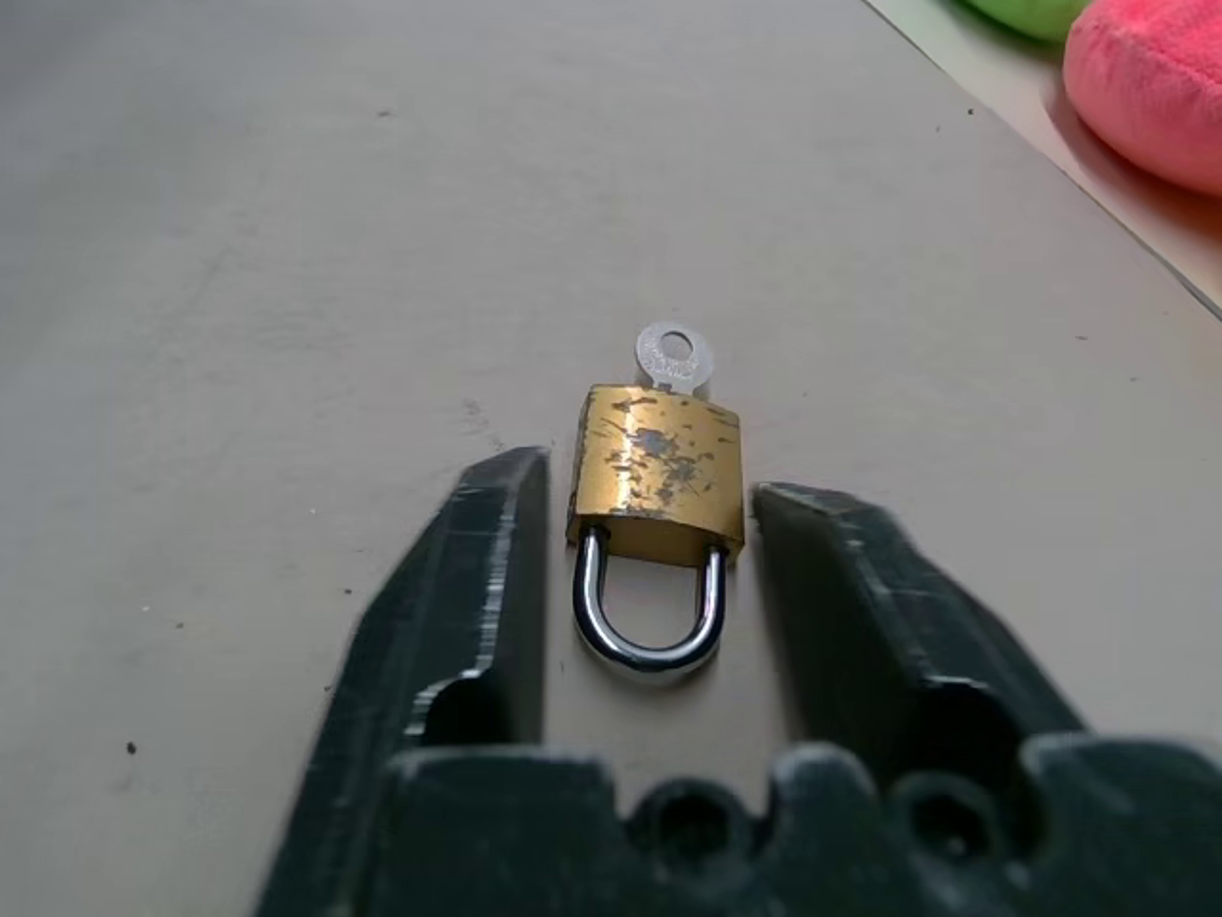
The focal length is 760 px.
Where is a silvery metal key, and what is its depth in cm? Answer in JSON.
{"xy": [674, 358], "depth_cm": 12.7}
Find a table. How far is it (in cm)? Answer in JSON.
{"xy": [287, 287], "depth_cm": 12.4}
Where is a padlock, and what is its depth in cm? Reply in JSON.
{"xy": [653, 472], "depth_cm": 10.7}
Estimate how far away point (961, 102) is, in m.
0.23
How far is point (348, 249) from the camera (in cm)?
13.2
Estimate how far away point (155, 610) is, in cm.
8.9
